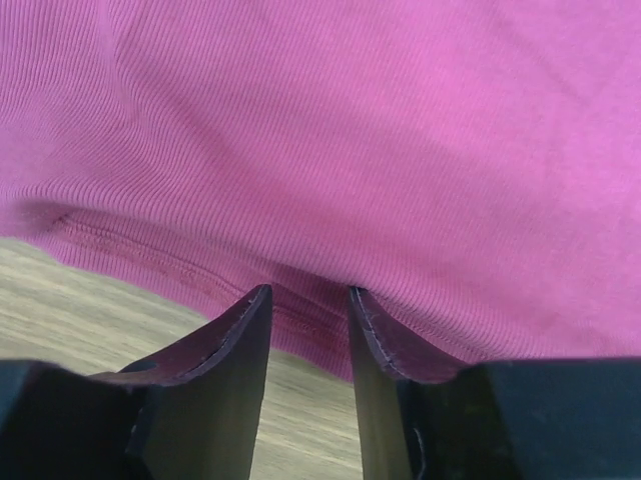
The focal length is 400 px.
fingertips → the ribbed cloth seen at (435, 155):
6.9 cm.
